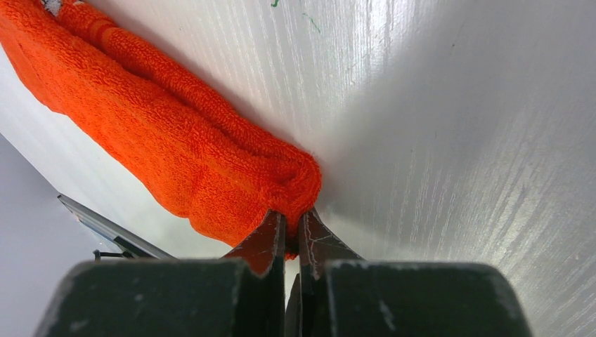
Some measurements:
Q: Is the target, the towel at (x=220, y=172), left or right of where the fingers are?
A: left
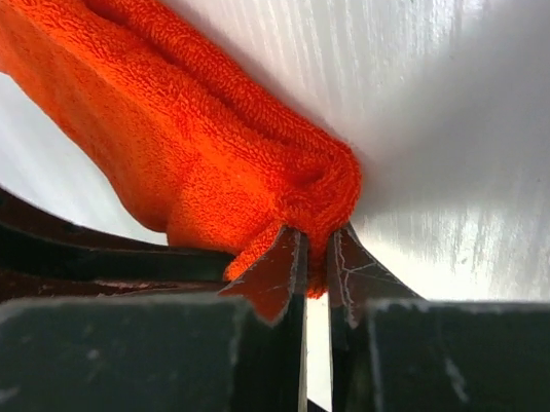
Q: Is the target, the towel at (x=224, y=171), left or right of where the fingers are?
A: left
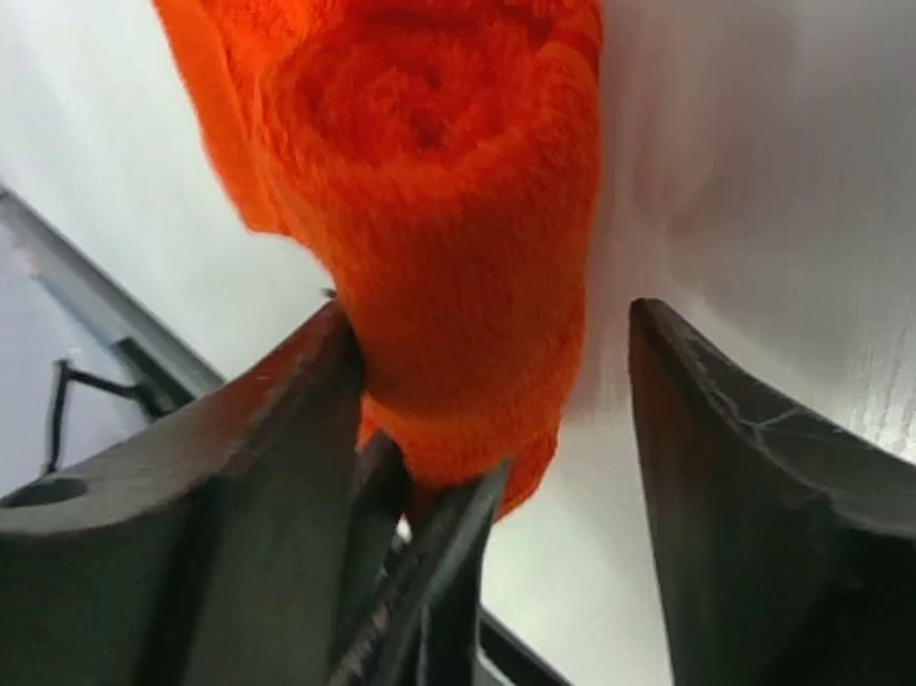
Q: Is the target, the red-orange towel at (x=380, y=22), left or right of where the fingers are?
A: left
